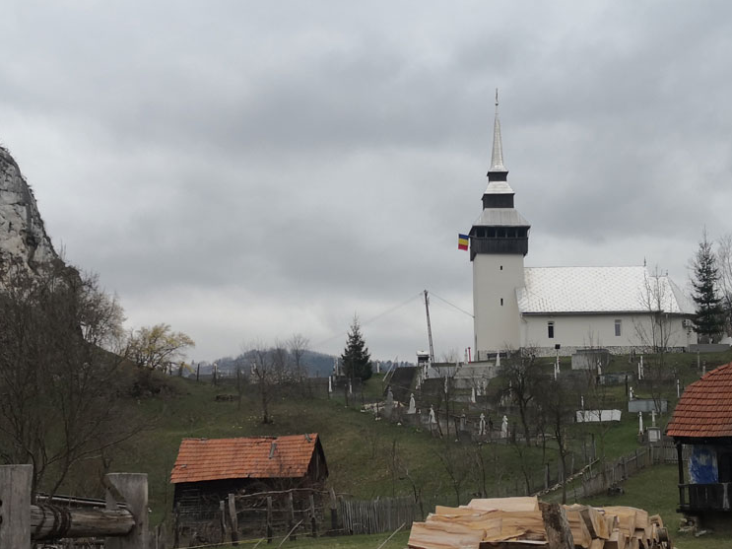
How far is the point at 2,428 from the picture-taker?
2777cm

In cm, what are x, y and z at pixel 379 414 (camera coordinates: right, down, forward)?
(75, 769, 5874)

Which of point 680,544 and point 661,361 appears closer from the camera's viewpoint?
point 680,544

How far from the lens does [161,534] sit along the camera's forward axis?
1952 cm

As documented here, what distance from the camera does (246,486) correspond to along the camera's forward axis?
40.3 meters

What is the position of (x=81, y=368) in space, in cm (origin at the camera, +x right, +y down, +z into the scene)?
(-769, 254, 2899)

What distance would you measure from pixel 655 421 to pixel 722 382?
82.2 feet

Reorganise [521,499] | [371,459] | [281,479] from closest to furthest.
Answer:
1. [521,499]
2. [281,479]
3. [371,459]

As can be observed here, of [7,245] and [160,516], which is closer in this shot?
[160,516]

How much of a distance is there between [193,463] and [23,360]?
58.7 feet

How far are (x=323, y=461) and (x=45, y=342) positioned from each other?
726 inches

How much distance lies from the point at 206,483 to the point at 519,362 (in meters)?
27.2

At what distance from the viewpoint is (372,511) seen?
35409 mm

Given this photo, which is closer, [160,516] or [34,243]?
[160,516]

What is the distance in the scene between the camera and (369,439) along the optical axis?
172 ft

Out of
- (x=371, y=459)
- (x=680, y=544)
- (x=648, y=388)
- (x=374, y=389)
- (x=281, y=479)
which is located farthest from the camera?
(x=374, y=389)

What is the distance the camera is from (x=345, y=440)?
52.9 metres

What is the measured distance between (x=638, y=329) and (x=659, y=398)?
23.0m

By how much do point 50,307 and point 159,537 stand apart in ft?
50.2

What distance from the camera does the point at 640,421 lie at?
51534mm

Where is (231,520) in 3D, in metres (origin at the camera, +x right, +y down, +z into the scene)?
(-4.54, 8.29, 35.85)

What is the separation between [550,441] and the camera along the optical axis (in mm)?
48625

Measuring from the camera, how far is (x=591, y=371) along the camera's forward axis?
64436mm
